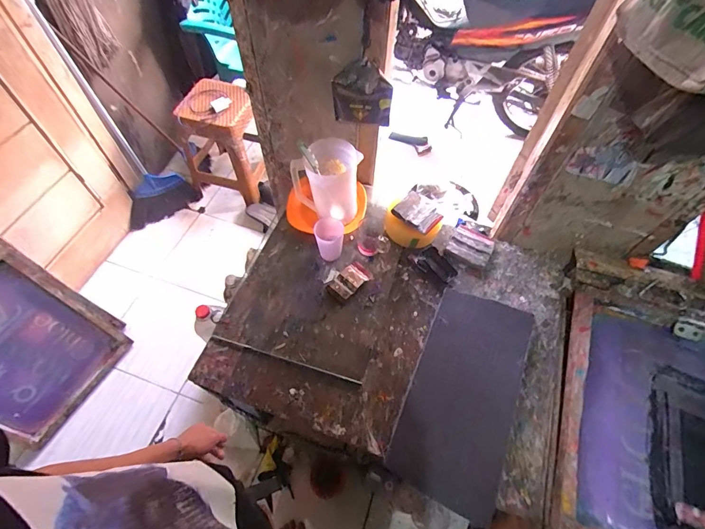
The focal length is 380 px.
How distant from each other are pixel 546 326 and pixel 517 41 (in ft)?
5.306

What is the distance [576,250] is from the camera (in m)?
1.106

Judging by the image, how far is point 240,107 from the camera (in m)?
1.780

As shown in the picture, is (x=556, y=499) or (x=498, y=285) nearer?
(x=556, y=499)

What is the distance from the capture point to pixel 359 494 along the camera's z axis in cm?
129.9

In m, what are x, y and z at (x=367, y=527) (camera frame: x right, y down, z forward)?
(0.050, 0.880, 1.269)

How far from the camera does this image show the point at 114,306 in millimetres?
1838

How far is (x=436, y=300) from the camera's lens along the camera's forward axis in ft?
3.270

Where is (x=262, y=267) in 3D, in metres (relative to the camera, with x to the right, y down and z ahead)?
(-0.251, 0.009, 1.057)

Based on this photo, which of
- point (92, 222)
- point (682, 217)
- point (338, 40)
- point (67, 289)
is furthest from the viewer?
point (92, 222)

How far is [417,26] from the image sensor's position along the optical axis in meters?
2.091

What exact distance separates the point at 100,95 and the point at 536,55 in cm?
217.8

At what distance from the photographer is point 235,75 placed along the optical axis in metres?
2.264

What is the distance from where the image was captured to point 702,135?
0.594 m

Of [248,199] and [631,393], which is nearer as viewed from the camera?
[631,393]

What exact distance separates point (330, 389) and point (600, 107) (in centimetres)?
83.0

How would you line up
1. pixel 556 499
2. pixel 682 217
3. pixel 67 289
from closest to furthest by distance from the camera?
pixel 556 499, pixel 682 217, pixel 67 289

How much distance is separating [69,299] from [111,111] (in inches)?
41.92

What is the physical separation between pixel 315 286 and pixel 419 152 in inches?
65.35

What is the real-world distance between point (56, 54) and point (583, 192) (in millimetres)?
1864

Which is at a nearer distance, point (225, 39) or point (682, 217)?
point (682, 217)

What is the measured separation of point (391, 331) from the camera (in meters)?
0.951

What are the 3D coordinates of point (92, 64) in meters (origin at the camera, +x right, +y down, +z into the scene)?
(-1.114, -0.858, 1.624)
